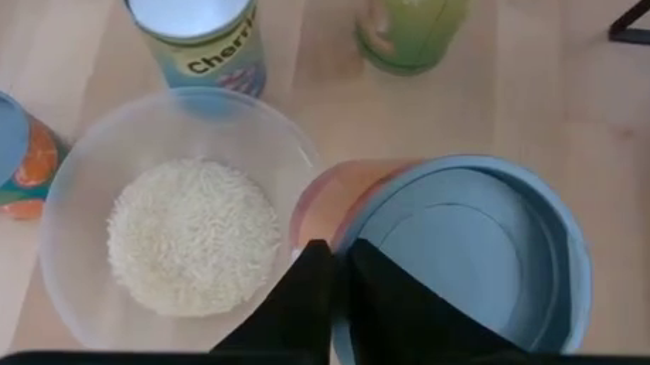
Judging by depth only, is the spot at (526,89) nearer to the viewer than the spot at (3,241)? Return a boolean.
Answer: False
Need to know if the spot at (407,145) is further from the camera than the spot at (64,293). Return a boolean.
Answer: True
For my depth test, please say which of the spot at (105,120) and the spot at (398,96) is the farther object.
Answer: The spot at (398,96).
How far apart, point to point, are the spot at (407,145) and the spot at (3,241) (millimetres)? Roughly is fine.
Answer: 267 millimeters.
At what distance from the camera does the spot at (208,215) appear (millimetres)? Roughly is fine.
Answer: 277 millimeters.
